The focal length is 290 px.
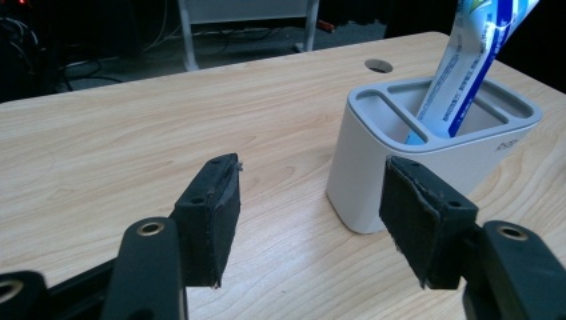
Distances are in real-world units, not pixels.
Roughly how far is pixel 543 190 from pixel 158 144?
43.8 cm

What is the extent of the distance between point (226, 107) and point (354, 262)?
0.818 ft

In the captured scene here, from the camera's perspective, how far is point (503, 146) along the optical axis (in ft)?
0.73

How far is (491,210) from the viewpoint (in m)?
0.30

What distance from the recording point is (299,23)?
2127 mm

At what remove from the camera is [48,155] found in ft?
0.99

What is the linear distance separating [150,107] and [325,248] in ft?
0.92

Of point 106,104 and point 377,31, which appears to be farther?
point 377,31

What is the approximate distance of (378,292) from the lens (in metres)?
0.23

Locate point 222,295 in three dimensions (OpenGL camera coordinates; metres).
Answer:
(-0.047, -0.103, -0.220)

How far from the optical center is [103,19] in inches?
52.24

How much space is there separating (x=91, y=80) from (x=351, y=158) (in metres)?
1.71

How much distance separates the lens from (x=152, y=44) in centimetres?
174.8

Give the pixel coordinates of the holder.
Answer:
(427, 160)

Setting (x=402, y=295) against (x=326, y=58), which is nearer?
(x=402, y=295)

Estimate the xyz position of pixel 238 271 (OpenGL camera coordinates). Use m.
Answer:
(-0.037, -0.090, -0.234)

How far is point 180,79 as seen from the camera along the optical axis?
0.42 metres

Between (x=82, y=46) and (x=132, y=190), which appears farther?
(x=82, y=46)
